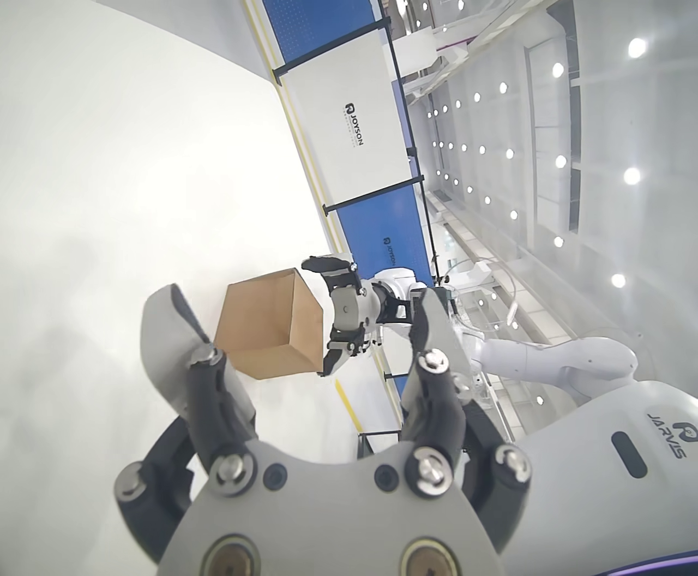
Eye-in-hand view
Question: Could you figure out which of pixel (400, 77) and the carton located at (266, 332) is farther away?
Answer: Pixel (400, 77).

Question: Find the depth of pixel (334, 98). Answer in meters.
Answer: 2.551 m.

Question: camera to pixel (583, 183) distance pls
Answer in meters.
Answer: 4.100 m.

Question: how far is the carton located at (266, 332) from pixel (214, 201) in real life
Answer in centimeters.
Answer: 16.2 cm.

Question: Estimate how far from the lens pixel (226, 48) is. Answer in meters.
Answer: 1.666 m.

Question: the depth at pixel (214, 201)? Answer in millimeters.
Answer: 285 mm.

